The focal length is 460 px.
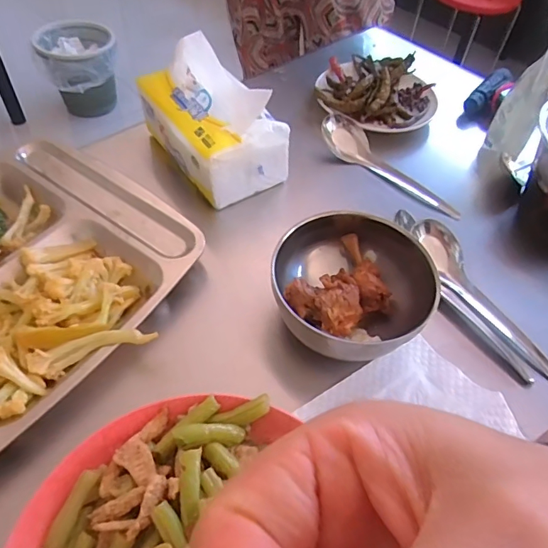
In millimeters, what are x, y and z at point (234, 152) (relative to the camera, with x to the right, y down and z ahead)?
(-35, -108, 410)

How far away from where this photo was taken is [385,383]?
0.350m

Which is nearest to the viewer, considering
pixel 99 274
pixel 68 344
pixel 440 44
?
pixel 68 344

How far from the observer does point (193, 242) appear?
397 mm

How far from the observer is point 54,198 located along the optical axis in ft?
1.375

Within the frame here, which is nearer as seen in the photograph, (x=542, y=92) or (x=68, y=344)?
(x=68, y=344)

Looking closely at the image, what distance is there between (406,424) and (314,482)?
24mm

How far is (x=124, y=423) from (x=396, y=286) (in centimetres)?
22.7

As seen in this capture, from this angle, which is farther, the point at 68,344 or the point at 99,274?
the point at 99,274

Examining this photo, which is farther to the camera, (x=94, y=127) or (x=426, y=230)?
(x=94, y=127)

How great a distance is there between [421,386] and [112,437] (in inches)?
8.59

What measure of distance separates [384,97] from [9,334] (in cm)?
45.1

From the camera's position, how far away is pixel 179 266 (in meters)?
0.377

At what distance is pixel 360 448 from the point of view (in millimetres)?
99

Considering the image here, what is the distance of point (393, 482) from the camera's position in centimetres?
9.5

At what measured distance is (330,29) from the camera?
3.137 ft

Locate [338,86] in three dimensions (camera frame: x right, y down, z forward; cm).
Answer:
(8.0, -23.2, 57.2)

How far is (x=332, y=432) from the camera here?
0.333 ft

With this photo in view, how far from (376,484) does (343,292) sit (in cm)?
25.6

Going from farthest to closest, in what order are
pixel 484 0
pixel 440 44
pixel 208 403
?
pixel 440 44 → pixel 484 0 → pixel 208 403

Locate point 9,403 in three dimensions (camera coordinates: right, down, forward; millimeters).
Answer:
(-171, 84, 299)

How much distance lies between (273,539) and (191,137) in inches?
14.92

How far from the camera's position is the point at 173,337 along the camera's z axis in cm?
40.1
